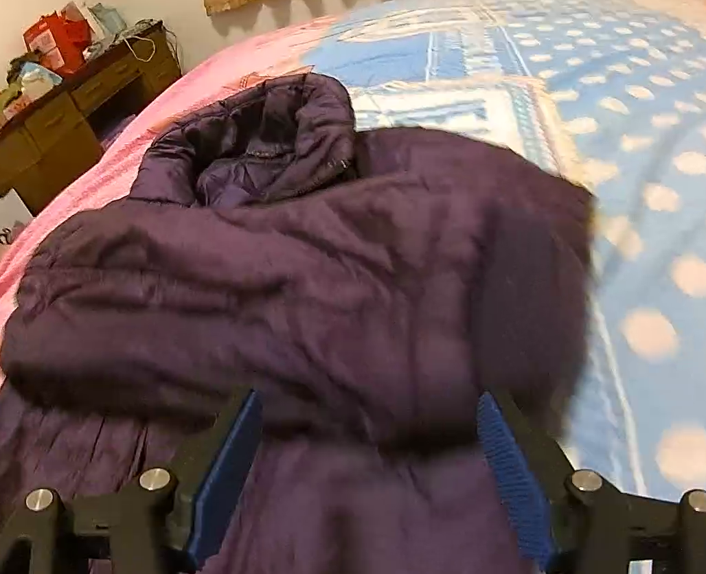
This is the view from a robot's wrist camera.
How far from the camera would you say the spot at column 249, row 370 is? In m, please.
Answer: 0.182 m.
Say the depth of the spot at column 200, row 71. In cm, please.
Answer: 92.1 cm.
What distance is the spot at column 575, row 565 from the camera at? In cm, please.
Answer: 5.2 cm.
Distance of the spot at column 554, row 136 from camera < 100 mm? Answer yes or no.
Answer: No.
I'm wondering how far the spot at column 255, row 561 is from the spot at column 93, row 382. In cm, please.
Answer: 14.7 cm.
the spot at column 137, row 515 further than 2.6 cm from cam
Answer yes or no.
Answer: Yes.
